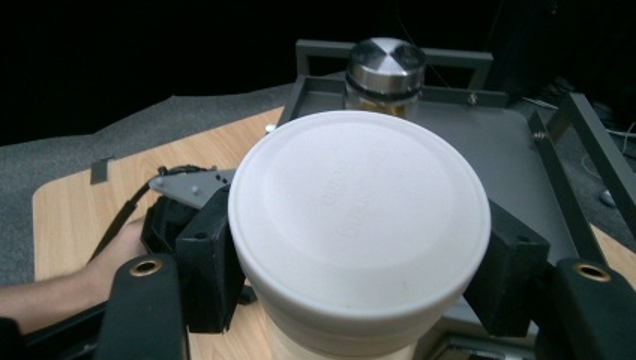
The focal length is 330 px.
Prompt: The spot occupied by the metal lid at pixel (384, 71) is where the white lid at pixel (360, 213) needs to end up; what move in the camera's left/right, up/down and forward/back directions gets it there?
Response: right 38 mm, up 82 mm, forward 159 mm

Prompt: Would the white lid at pixel (360, 213) be narrow enough for fingers opened to 38 mm?
Response: no

